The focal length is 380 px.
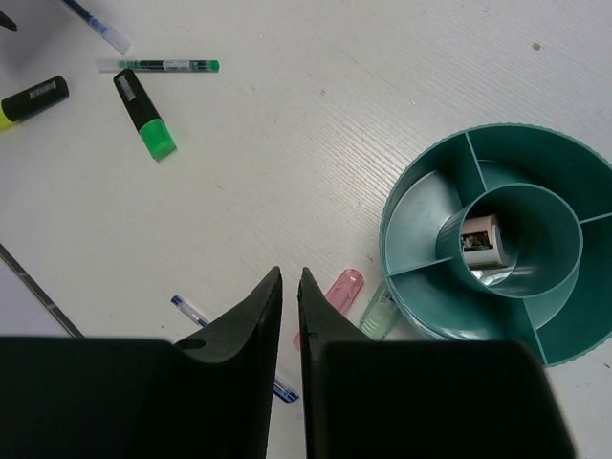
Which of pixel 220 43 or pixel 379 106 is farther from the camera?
pixel 220 43

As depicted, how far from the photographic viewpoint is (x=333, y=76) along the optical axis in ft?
1.161

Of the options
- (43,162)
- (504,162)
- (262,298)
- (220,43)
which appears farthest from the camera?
(43,162)

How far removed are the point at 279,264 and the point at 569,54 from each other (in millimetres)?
308

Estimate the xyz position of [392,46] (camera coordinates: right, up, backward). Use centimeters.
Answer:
(8.0, 17.5, -34.5)

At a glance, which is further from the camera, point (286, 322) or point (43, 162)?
point (43, 162)

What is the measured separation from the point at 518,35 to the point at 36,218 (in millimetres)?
515

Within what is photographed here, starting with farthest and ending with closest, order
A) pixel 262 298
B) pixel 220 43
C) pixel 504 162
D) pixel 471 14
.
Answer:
pixel 220 43 → pixel 471 14 → pixel 504 162 → pixel 262 298

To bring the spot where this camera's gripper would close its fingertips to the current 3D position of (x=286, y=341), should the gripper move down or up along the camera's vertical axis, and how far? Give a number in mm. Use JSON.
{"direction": "down", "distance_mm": 80}

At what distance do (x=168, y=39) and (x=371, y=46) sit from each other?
8.45 inches

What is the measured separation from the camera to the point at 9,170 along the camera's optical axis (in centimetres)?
42.3

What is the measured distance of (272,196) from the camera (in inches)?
13.96

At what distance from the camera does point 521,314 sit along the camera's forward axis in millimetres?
226

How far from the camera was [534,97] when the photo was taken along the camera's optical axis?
1.035 ft

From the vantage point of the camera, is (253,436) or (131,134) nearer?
(253,436)

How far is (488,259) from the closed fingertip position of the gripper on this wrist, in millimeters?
142

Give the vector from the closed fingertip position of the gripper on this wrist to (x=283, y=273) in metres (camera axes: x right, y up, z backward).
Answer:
(-0.015, -0.018, -0.196)

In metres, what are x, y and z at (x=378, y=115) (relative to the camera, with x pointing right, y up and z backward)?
(0.066, 0.110, -0.341)

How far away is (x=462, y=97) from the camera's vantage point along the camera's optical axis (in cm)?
32.8

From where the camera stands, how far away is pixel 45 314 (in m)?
0.392

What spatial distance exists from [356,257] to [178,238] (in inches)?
6.92

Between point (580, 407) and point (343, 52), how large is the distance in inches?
14.20

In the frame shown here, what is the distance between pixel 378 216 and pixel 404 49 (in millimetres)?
157

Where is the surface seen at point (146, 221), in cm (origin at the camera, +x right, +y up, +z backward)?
(-16.2, 1.4, -38.0)

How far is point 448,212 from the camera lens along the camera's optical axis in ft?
0.972

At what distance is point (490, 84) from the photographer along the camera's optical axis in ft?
1.063

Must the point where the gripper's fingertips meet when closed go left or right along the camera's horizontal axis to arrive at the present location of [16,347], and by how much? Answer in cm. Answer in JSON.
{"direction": "left", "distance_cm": 2.0}
